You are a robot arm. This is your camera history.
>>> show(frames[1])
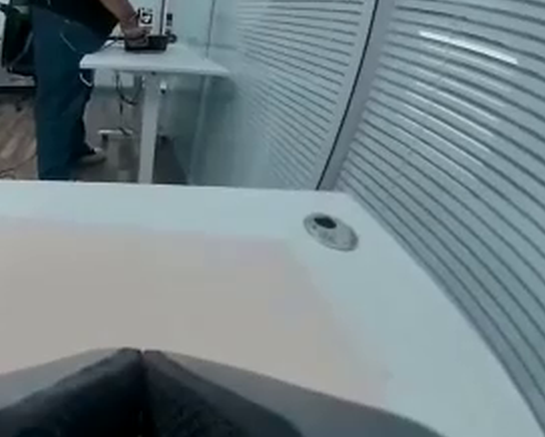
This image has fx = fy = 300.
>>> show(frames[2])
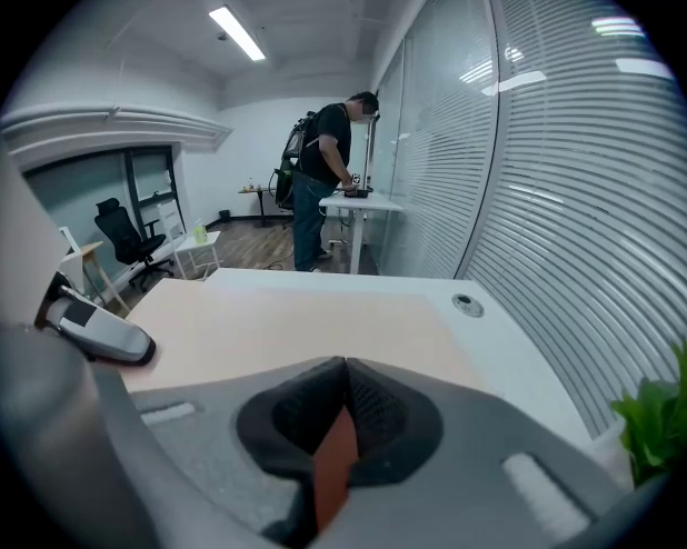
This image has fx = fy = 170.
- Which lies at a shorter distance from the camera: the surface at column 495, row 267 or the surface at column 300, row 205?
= surface at column 495, row 267
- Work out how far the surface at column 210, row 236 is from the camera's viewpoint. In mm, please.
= 1471
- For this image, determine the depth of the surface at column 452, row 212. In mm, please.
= 636
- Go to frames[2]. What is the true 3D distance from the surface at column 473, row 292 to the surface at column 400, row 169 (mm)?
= 1304
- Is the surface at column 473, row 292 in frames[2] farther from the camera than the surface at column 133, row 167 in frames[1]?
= No
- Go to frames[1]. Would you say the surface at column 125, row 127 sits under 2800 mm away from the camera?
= Yes
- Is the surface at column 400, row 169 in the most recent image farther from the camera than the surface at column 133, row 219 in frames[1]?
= Yes
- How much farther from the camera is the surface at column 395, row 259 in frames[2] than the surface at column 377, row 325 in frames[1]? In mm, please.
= 1098
